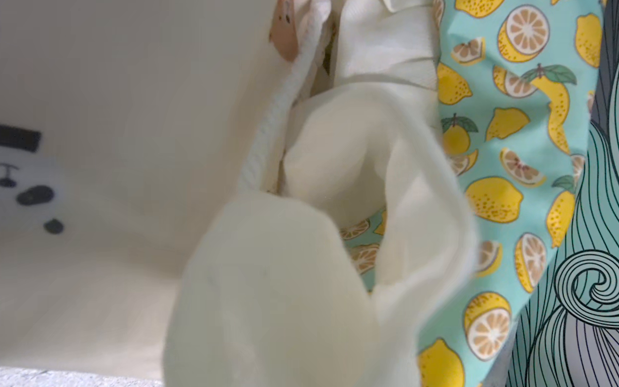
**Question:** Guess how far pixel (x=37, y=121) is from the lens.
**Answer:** 10.1 centimetres.

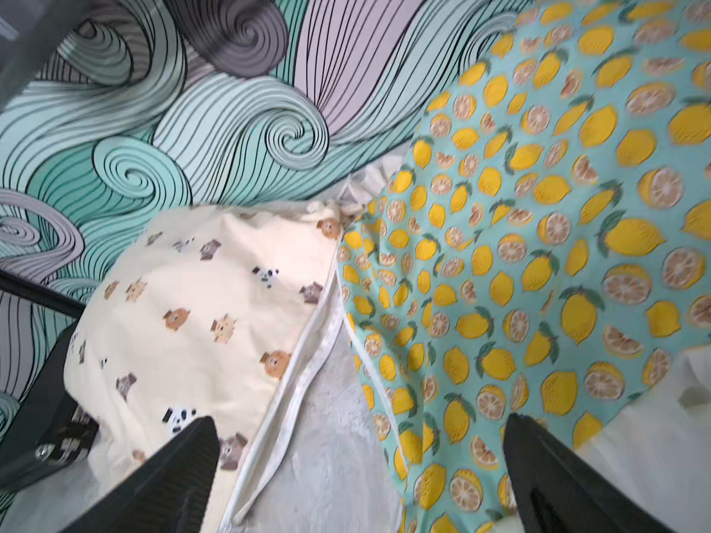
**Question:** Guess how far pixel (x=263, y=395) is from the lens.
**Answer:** 30.9 centimetres.

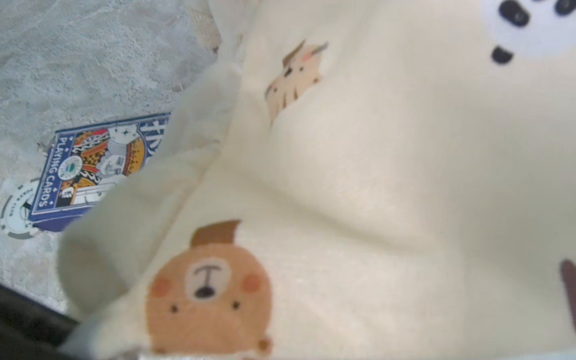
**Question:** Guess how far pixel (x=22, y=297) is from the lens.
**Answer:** 6.9 centimetres.

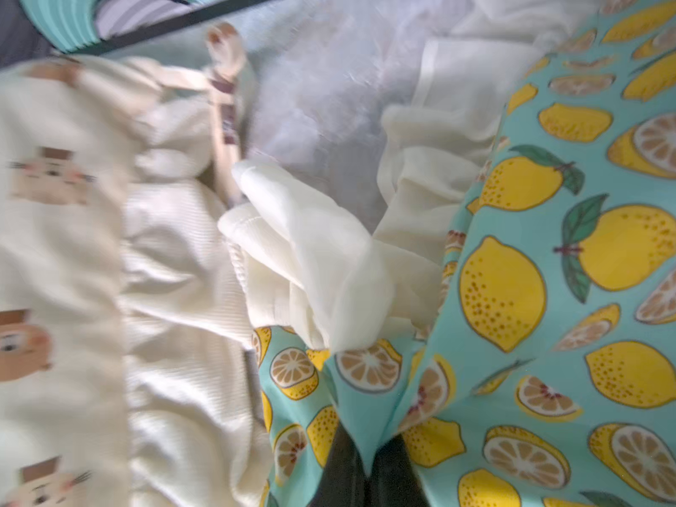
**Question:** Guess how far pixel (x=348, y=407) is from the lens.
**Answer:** 7.3 centimetres.

